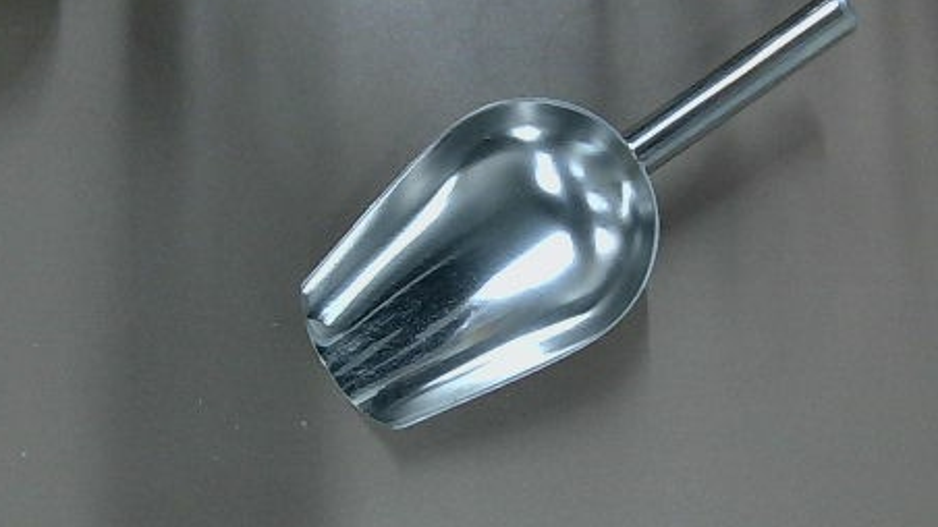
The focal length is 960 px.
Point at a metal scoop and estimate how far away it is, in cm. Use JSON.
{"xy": [507, 247], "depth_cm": 36.8}
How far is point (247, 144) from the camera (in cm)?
39.6
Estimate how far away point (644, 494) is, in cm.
38.4
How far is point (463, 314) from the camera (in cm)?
37.1
